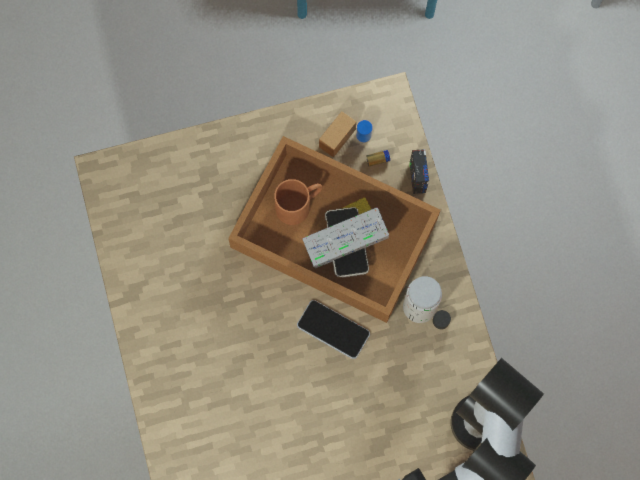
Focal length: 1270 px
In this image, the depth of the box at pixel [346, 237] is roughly 2.67 meters.
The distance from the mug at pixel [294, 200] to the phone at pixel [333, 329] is 0.30 meters.
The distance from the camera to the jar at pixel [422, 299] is 2.61 meters.
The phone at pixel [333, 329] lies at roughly 2.73 meters from the camera.
